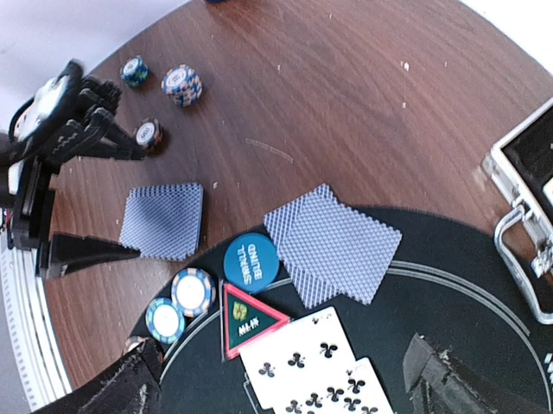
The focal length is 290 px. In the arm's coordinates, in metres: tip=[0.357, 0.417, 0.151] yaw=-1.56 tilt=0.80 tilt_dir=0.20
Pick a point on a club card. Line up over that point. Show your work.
Club card: pixel (312, 347)
Going straight down, the gripper lands at: (319, 334)
Gap right in the image ≈ -0.006 m
Gap up in the image ≈ -0.010 m
Image right, in the arm's axes = (cos(yaw), sin(yaw)) = (cos(-1.56), sin(-1.56)) = (0.011, -1.000)
Image up, in the arm's axes = (-sin(yaw), cos(yaw)) = (1.000, 0.011)
Move = gap right * image right + gap up * image up = -0.006 * (0.011, -1.000) + (-0.010) * (1.000, 0.011) = (-0.010, 0.006) m
Goal = tip + move = (0.357, 0.417) + (-0.010, 0.006) = (0.347, 0.423) m
Length of the move = sqrt((-0.010)^2 + 0.006^2) = 0.012 m
Lined up before the move (within 0.02 m)? 0.012 < 0.02, so yes
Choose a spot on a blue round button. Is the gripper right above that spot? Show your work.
Blue round button: pixel (252, 263)
Going straight down, the gripper lands at: (319, 334)
Gap right in the image ≈ -0.052 m
Gap up in the image ≈ 0.059 m
Image right, in the arm's axes = (cos(yaw), sin(yaw)) = (cos(-1.56), sin(-1.56)) = (0.011, -1.000)
Image up, in the arm's axes = (-sin(yaw), cos(yaw)) = (1.000, 0.011)
Move = gap right * image right + gap up * image up = -0.052 * (0.011, -1.000) + 0.059 * (1.000, 0.011) = (0.058, 0.053) m
Goal = tip + move = (0.357, 0.417) + (0.058, 0.053) = (0.415, 0.470) m
Length of the move = sqrt(0.058^2 + 0.053^2) = 0.079 m
Lined up (within 0.02 m)? 0.079 >= 0.02, so no
